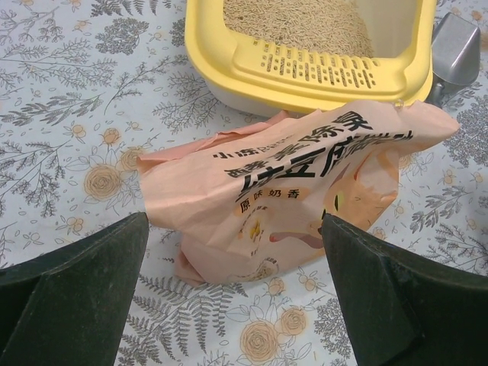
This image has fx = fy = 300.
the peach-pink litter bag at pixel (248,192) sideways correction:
right by 0.3 inches
